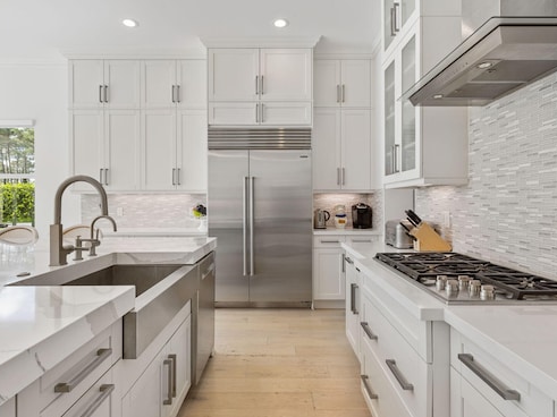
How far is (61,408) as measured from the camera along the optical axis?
35.3 inches

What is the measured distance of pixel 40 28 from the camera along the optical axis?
13.1 feet

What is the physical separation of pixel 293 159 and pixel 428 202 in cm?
167

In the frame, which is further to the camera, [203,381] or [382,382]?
[203,381]

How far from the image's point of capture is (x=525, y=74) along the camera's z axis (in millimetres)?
1608

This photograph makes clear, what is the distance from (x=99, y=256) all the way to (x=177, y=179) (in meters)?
2.65

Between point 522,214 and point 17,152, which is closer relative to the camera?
point 522,214

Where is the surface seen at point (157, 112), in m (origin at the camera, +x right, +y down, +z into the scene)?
(-1.38, -1.10, 4.49)

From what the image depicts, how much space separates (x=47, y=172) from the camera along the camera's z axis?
15.9ft

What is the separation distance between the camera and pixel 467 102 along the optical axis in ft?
6.90

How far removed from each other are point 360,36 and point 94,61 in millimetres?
2968

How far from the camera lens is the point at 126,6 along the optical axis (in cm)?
352

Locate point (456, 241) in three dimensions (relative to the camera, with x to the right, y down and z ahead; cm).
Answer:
(112, 21, 246)

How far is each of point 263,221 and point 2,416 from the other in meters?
3.57

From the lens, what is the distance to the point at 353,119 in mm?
4448

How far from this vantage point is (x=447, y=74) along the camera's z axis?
1575 mm

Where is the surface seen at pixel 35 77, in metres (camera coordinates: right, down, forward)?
(-2.98, -1.61, 4.83)

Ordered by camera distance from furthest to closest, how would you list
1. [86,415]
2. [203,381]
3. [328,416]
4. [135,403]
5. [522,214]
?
1. [203,381]
2. [328,416]
3. [522,214]
4. [135,403]
5. [86,415]

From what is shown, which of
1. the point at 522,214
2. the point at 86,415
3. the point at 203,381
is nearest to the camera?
the point at 86,415

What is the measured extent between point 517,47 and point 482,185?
3.22 ft

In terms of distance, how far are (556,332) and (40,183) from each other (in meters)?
5.33

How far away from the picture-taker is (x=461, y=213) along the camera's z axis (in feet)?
7.87

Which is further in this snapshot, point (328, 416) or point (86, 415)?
point (328, 416)
